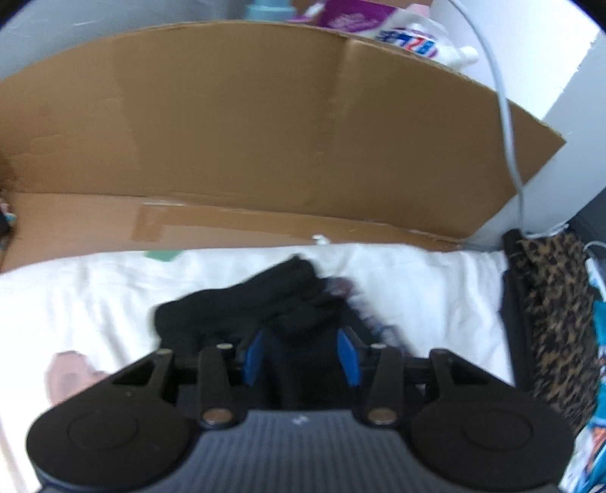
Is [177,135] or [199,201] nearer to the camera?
[177,135]

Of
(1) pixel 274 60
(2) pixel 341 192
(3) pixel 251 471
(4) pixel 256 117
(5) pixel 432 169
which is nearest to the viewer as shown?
(3) pixel 251 471

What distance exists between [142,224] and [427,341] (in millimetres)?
358

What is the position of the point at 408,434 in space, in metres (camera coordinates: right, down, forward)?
(0.025, 0.039, 0.053)

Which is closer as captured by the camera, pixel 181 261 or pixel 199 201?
pixel 181 261

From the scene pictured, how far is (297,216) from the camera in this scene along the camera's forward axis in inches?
13.79

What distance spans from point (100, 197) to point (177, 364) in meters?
0.362

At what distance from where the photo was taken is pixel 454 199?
11.81 inches

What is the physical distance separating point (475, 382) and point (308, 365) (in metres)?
0.159

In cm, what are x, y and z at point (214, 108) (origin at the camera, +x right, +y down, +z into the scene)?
(-8.0, -14.5, 21.9)

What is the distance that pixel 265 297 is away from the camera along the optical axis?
0.232m

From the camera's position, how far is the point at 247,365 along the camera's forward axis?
0.314 ft

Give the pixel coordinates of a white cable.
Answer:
(508,125)

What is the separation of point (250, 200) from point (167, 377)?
0.282 m

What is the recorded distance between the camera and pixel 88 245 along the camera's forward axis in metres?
0.287

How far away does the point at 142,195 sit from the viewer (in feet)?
1.063

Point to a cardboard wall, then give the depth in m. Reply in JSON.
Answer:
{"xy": [265, 133], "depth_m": 0.245}

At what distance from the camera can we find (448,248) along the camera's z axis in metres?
0.367

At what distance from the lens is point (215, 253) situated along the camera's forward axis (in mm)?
288
